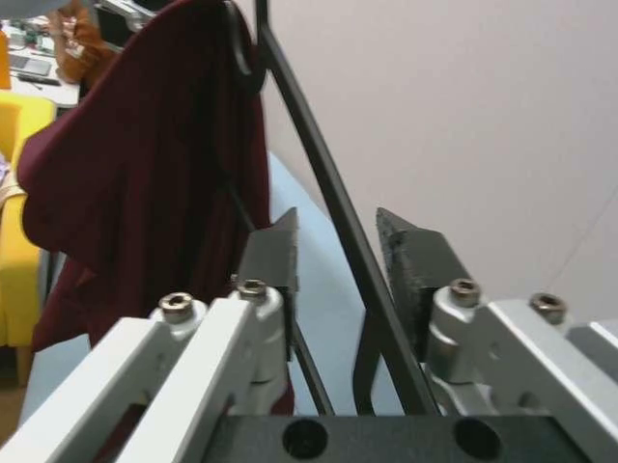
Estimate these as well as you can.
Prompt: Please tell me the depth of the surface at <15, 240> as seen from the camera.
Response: Estimated at 973 millimeters.

